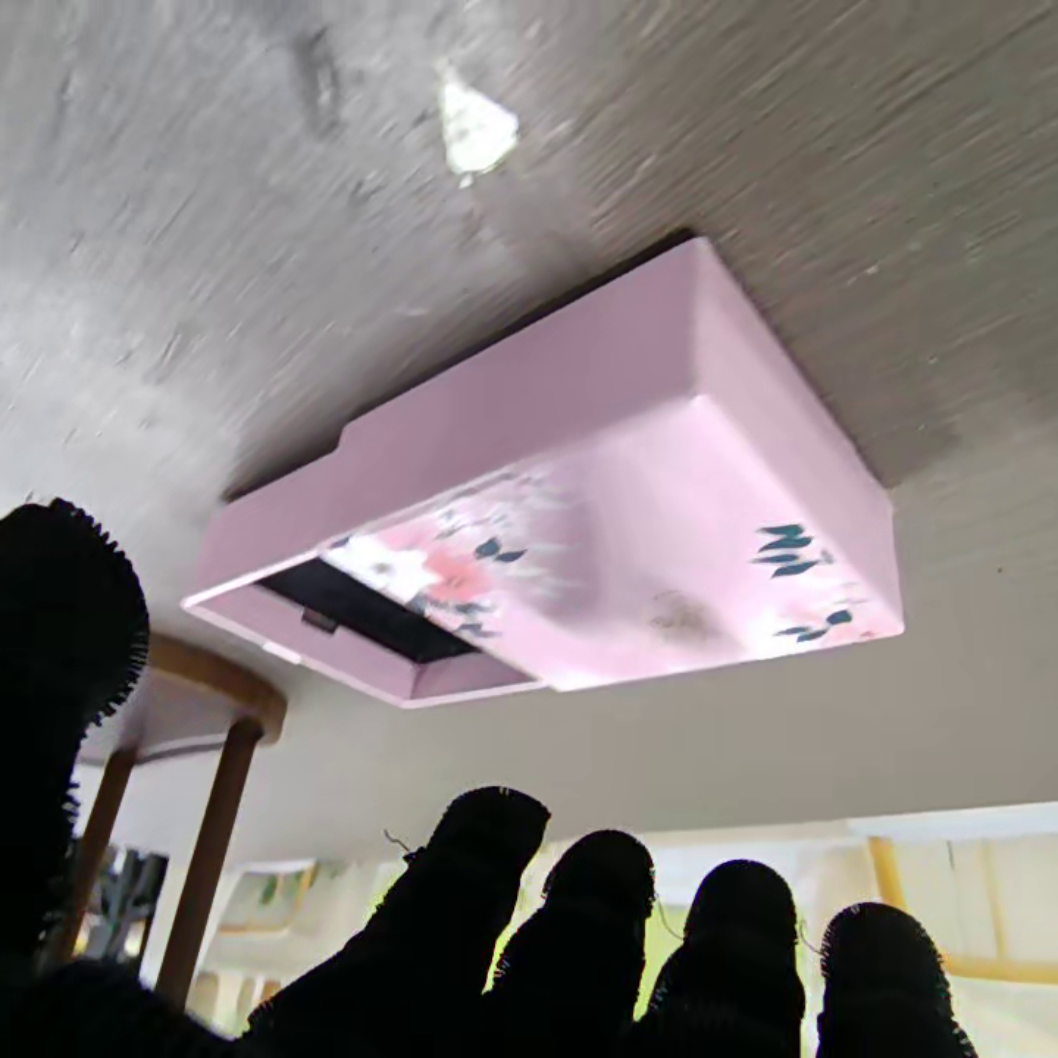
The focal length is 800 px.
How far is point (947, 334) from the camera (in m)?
0.142
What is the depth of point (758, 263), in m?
0.134
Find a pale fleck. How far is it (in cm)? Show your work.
Position in the image: (475, 130)
Edge pixels: (439, 124), (515, 114)
Span in the image = √((515 − 439)² + (124 − 114)²) = 77 px
Real span ≈ 1.2 cm
Distance = focal length × real span / span in the image = 800 × 1.2 / 77 = 12.5 cm
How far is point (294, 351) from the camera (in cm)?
17.0
